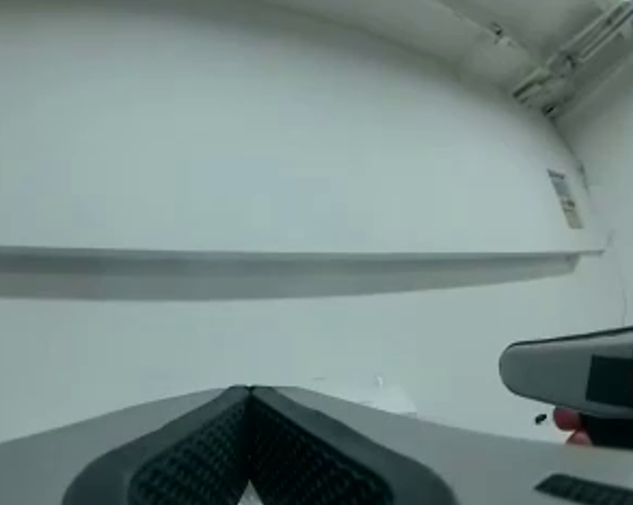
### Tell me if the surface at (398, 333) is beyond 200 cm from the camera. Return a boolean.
False

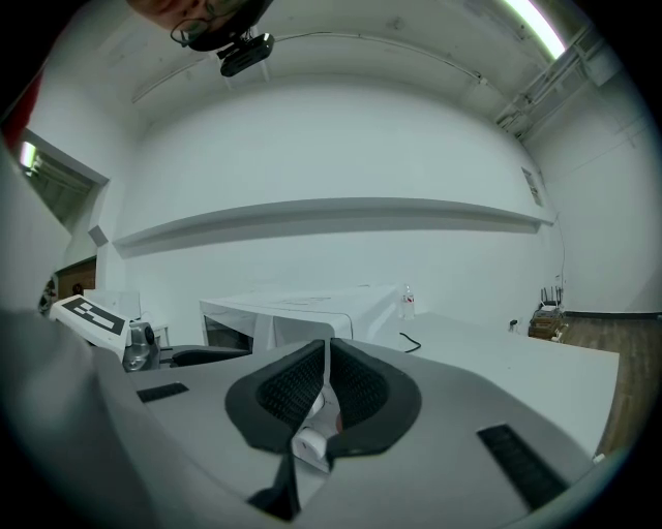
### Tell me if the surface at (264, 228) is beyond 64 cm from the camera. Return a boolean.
True

